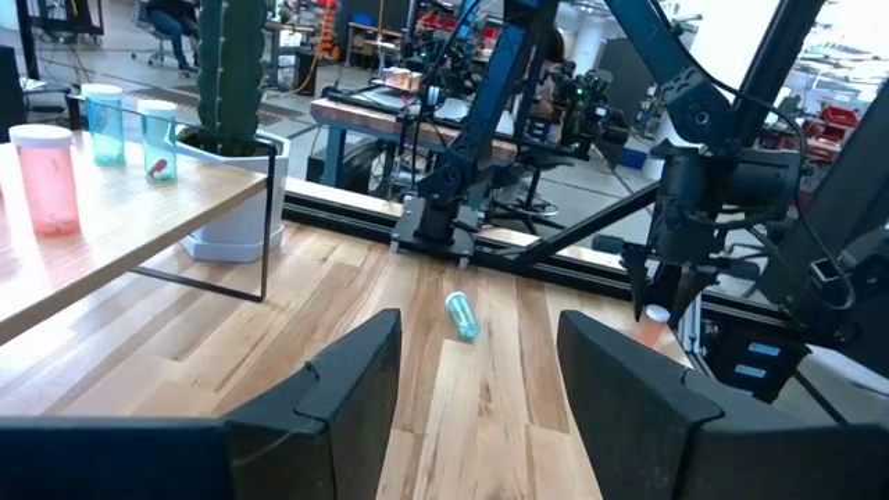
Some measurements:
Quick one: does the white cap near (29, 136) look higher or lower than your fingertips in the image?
Higher
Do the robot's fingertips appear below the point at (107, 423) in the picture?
No
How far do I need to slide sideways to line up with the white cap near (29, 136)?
Left by 24.8 cm
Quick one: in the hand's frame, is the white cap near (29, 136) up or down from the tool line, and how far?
Up by 3.1 cm
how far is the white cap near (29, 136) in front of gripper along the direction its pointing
16.3 cm
